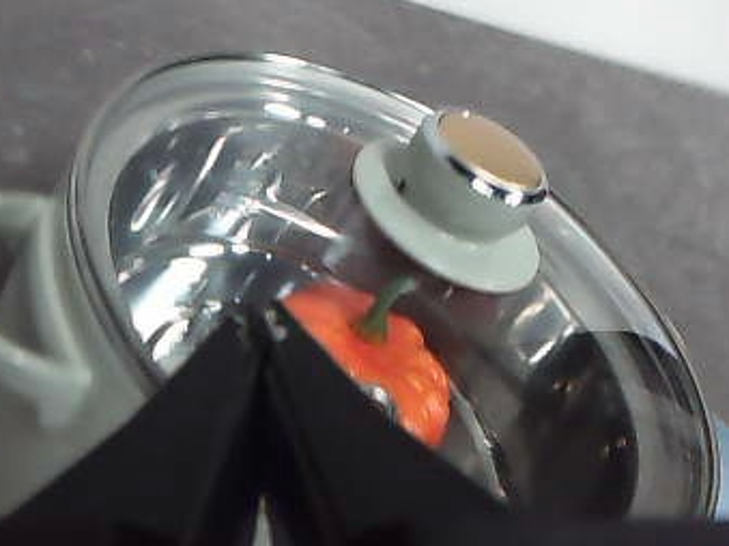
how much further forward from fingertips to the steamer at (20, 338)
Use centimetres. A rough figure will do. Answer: 13 cm or so.
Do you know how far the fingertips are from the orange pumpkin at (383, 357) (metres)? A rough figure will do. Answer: 0.23 m from the fingertips.
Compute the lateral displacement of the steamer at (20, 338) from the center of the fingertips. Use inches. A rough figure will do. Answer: About 3 in left.
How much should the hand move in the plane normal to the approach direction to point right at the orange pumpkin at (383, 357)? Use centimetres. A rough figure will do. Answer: It's 5 cm right and 13 cm down.
